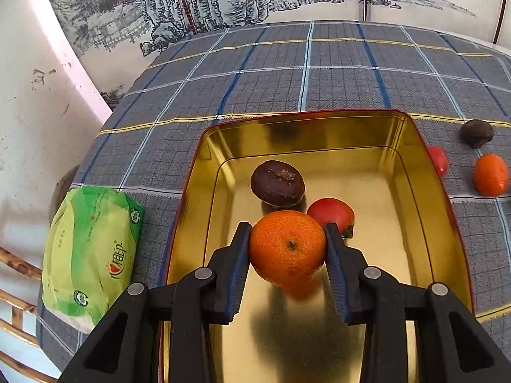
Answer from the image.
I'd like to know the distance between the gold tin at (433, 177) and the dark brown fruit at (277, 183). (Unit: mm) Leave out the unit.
112
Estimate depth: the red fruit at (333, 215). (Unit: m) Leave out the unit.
0.148
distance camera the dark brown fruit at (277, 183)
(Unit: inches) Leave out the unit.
6.6
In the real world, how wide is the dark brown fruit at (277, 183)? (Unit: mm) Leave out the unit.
42
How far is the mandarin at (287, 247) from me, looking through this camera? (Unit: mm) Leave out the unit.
97
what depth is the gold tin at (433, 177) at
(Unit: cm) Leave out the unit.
13.7
